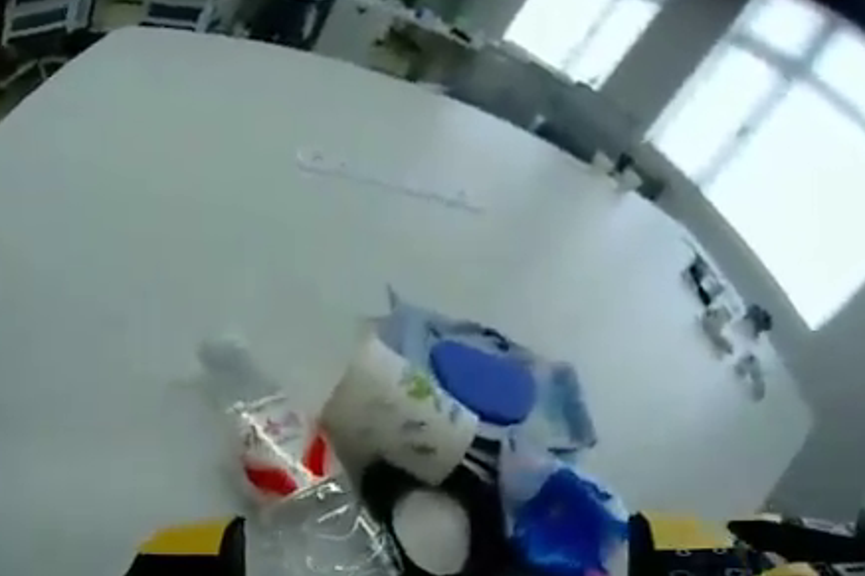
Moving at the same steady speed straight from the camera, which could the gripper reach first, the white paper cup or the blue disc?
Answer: the white paper cup
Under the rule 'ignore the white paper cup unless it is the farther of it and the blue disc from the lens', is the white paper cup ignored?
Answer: yes
